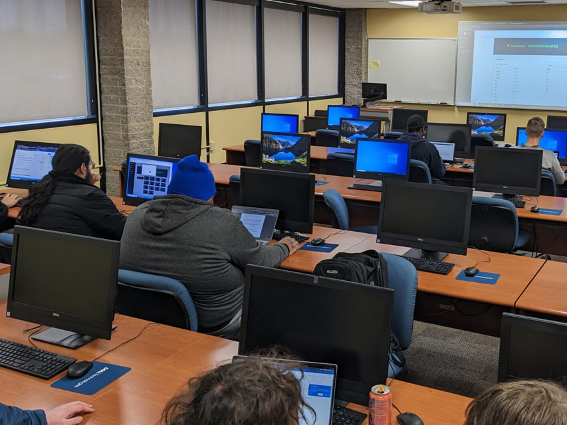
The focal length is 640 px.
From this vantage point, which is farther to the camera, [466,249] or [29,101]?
[29,101]

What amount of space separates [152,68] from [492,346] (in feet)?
18.5

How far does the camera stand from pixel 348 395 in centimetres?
204

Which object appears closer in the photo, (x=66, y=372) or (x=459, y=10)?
(x=66, y=372)

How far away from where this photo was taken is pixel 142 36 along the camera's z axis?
733cm

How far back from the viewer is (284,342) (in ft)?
6.92

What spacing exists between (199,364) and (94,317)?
44cm

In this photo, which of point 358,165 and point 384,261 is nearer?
point 384,261

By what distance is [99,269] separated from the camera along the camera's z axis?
2.43 meters

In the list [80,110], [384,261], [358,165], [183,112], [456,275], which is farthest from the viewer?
[183,112]

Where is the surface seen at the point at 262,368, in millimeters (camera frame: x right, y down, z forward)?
(-40, 296, 1216)

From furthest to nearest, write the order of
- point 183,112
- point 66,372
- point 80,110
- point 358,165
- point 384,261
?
point 183,112 → point 80,110 → point 358,165 → point 384,261 → point 66,372

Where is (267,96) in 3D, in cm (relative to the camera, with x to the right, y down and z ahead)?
(-26, -188, 1039)

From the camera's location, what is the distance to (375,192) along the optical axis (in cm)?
562

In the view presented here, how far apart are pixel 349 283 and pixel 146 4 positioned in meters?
6.20

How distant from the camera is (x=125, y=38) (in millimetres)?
7060

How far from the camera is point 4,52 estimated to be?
635 centimetres

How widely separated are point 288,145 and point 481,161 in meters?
1.85

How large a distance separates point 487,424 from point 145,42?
6.93 meters

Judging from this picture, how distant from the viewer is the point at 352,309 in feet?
6.55

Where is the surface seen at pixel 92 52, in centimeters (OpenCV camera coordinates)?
(-215, -181, 725)

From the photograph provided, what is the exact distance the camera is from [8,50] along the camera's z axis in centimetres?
638

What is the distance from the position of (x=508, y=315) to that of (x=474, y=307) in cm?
156
